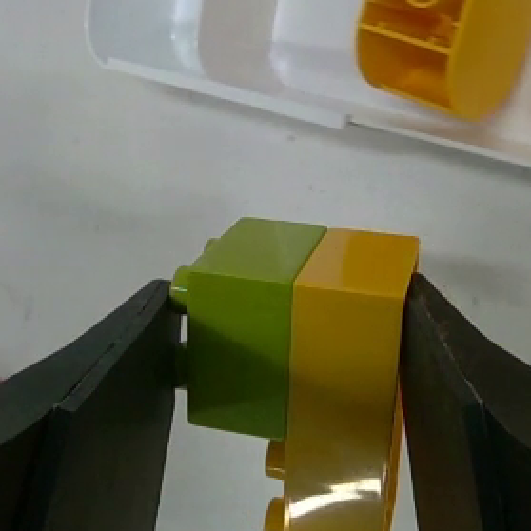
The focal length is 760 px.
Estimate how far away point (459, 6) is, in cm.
19.0
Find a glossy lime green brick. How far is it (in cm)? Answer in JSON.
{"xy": [233, 294], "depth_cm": 12.9}
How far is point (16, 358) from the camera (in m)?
0.422
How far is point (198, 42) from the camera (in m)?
0.252
